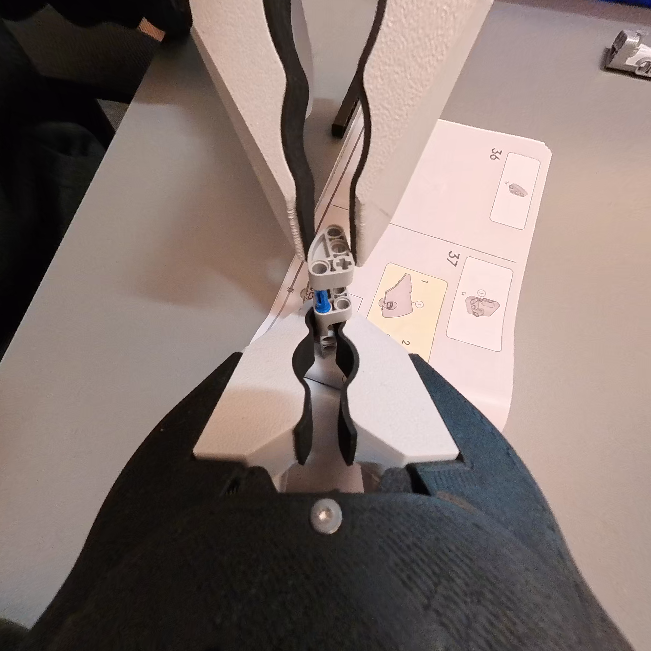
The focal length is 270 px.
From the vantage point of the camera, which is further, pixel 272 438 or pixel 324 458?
pixel 324 458

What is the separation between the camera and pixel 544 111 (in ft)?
0.61

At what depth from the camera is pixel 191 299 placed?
0.531 ft

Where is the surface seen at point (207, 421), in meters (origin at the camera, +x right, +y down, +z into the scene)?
(-0.031, 0.025, 0.071)

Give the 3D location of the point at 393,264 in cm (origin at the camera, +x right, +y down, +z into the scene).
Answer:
(4.0, -3.6, 16.2)

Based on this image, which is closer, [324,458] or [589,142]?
[324,458]

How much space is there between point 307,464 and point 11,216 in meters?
0.23

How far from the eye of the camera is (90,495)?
0.14 meters

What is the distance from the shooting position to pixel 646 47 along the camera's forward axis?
18.9 centimetres

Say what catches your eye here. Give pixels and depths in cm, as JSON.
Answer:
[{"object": "open instruction booklet", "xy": [458, 281], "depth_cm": 15.7}, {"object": "small grey beam", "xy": [339, 303], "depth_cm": 10.7}, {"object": "light grey curved liftarm", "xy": [331, 259], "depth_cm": 9.3}, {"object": "silver packet", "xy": [627, 53], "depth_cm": 18.3}]

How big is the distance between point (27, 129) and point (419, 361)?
302mm

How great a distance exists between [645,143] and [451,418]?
0.809ft

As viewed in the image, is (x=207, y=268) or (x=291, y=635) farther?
(x=207, y=268)

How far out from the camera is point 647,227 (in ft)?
0.53

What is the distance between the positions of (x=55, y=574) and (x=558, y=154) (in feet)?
1.19

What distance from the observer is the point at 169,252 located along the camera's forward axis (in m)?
0.17

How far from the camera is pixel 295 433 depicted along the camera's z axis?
6.9 cm

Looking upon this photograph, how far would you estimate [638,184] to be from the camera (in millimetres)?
168
